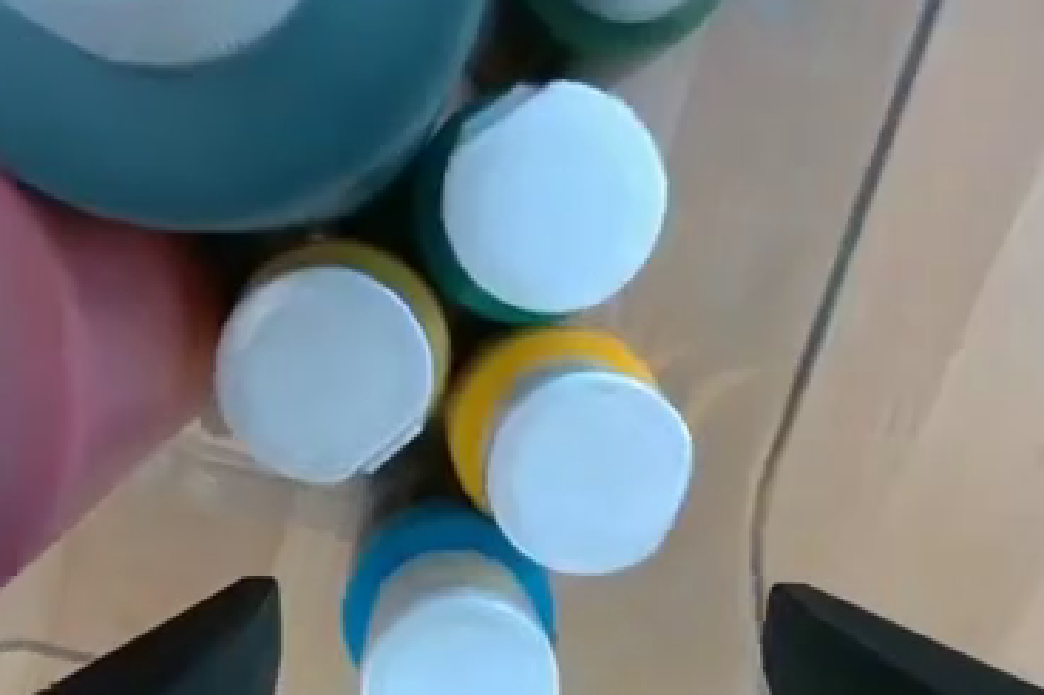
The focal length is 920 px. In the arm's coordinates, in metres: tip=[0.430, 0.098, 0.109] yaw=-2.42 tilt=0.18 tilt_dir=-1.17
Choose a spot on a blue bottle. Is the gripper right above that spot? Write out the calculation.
Blue bottle: at (449, 645)
Spot straight below the gripper: (508, 593)
Error right in the image ≈ -0.007 m
Error up in the image ≈ -0.007 m
Image right, in the arm's axes = (cos(yaw), sin(yaw)) = (cos(-2.42), sin(-2.42)) = (-0.751, -0.661)
Image up, in the arm's axes = (-sin(yaw), cos(yaw)) = (0.661, -0.751)
Move = error right × image right + error up × image up = -0.007 × (-0.751, -0.661) + (-0.007) × (0.661, -0.751) = (0.001, 0.010) m
New position = tip + move = (0.430, 0.098) + (0.001, 0.010) = (0.431, 0.108) m
Length of the move = √(0.001² + 0.010²) = 0.010 m
Lined up (within 0.02 m)? 0.010 < 0.02, so yes
